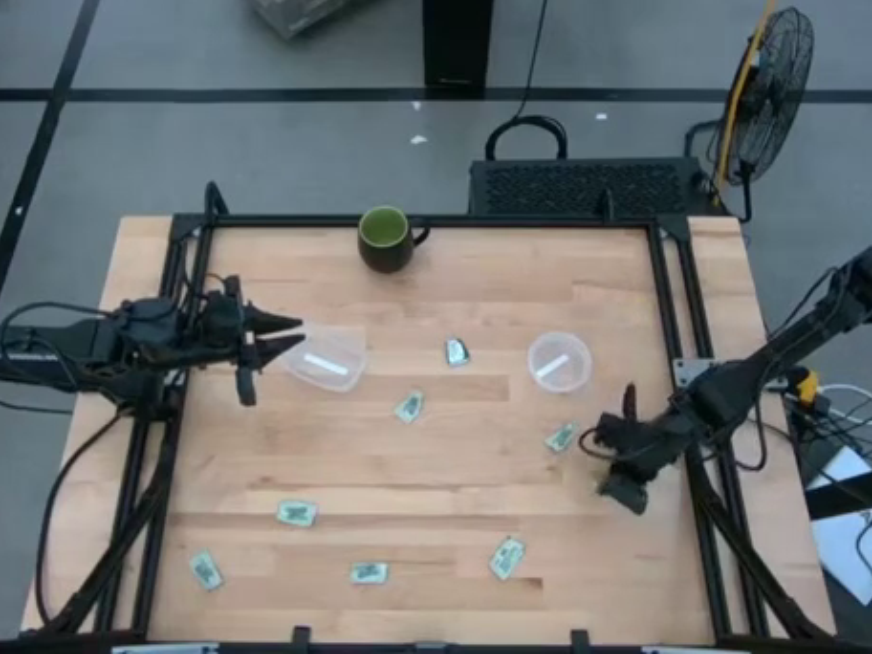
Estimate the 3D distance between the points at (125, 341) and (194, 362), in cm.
8.7
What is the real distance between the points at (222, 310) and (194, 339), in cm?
6.9
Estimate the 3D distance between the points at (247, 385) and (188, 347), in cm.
9.8
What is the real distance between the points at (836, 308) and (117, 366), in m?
0.881
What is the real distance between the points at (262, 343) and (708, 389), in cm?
59.3
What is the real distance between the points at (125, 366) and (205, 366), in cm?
10.2
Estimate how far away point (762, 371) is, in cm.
77.8
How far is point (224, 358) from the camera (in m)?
0.810
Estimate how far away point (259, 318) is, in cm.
83.0
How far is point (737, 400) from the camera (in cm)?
78.9
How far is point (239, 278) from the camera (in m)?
0.844
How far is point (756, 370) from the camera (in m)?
0.782
